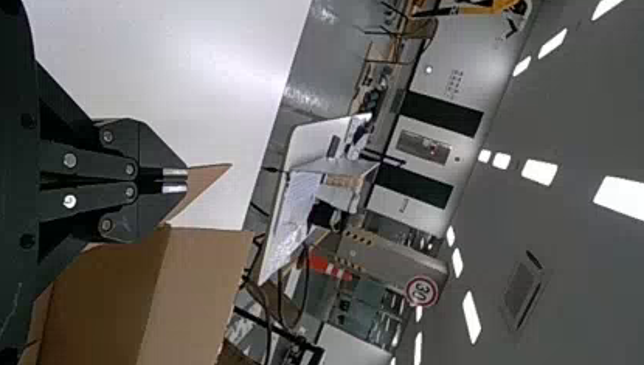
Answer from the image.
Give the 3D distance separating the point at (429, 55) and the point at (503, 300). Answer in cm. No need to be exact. 722 cm
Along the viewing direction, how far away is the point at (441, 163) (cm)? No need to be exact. 964 cm
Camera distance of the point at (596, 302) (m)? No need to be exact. 2.58 m
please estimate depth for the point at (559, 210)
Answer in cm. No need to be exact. 372 cm
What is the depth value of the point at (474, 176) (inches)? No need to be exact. 353 in
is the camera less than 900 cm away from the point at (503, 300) yes
